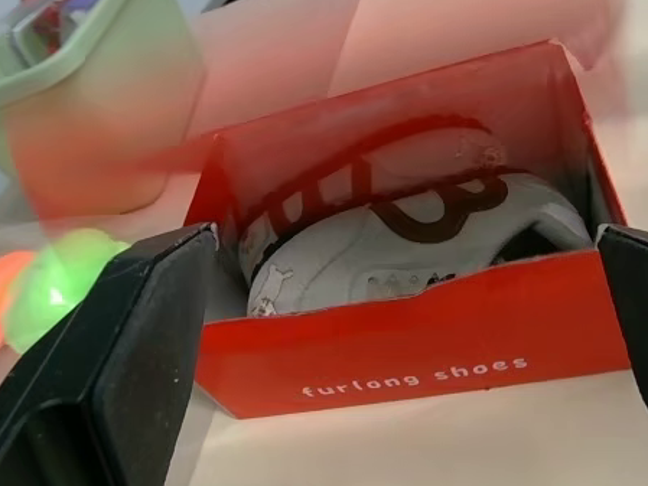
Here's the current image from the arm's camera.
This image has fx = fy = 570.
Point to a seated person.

No seated person visible.

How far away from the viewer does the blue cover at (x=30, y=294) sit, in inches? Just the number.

Not in frame.

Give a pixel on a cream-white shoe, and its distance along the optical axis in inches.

(x=391, y=250), 10.1 in

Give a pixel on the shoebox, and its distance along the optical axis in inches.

(x=406, y=343), 9.0 in

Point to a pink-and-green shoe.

No pink-and-green shoe in view.

